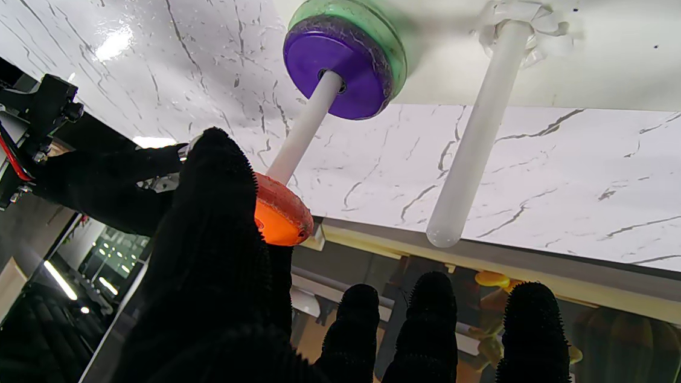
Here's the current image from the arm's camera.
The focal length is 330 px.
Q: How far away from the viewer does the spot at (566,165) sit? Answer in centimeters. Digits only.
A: 22.5
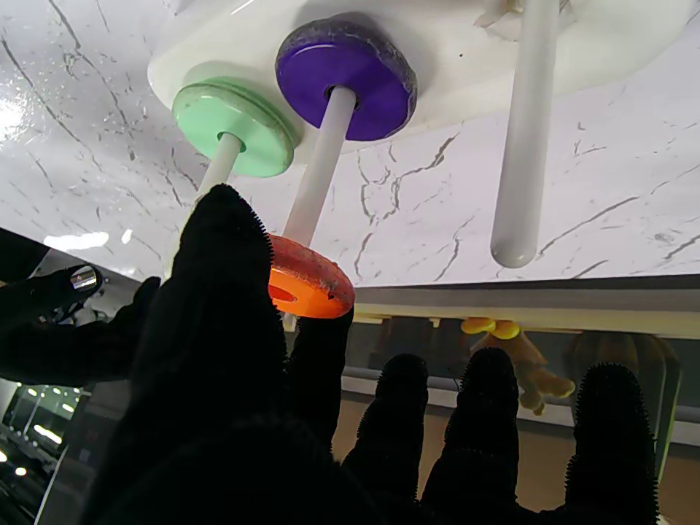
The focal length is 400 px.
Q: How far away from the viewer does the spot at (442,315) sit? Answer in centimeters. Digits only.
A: 67.7
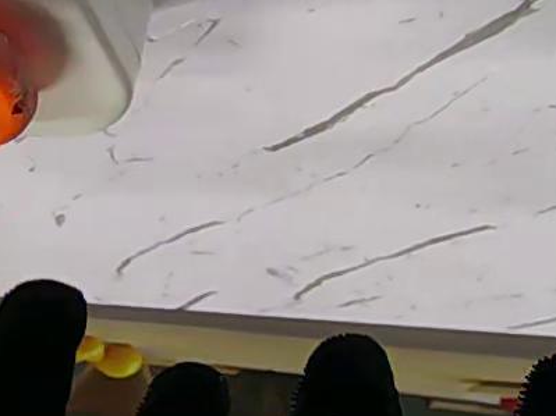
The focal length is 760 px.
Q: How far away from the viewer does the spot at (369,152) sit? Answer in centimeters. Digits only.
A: 23.8
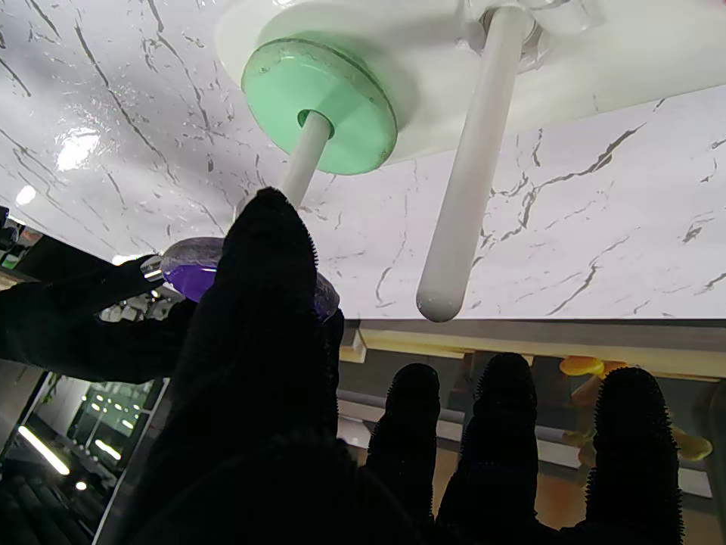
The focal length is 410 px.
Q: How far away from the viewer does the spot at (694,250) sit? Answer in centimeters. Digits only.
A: 22.5
